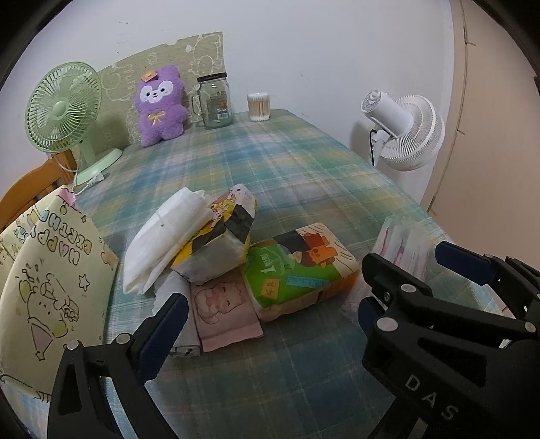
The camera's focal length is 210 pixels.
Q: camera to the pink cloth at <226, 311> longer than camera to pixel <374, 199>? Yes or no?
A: No
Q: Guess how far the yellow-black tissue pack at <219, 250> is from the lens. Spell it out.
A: One hundred seventeen millimetres
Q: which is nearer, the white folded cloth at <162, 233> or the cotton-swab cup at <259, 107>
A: The white folded cloth
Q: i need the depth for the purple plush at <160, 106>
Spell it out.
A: Three hundred seventy-one millimetres
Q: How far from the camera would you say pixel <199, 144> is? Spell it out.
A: Three hundred sixty-nine millimetres
